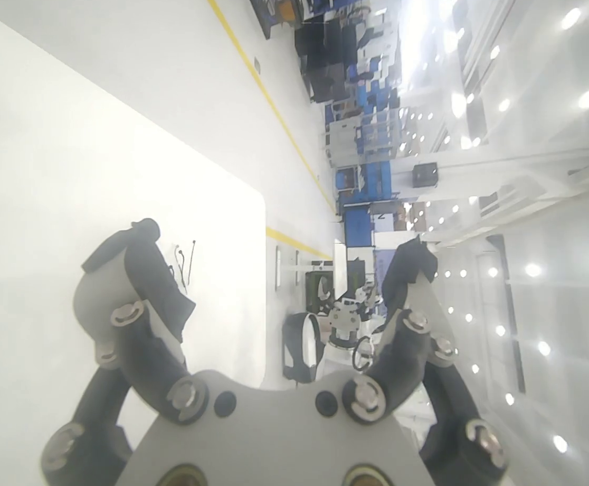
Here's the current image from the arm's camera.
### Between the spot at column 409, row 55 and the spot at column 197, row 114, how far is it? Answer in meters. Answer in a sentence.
The actual distance between the spot at column 197, row 114 and the spot at column 409, row 55 is close to 6.157 meters.

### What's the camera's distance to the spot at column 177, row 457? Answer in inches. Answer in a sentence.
The z-distance from the camera to the spot at column 177, row 457 is 2.0 inches.

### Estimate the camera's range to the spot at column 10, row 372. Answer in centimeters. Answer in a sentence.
The spot at column 10, row 372 lies at roughly 21.6 centimeters from the camera.

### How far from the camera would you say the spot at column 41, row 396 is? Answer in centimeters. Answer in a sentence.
The camera is separated from the spot at column 41, row 396 by 23.9 centimeters.

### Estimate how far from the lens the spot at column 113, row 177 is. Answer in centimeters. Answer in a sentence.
The distance from the camera to the spot at column 113, row 177 is 31.8 centimeters.

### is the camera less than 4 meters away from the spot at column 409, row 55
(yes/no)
No

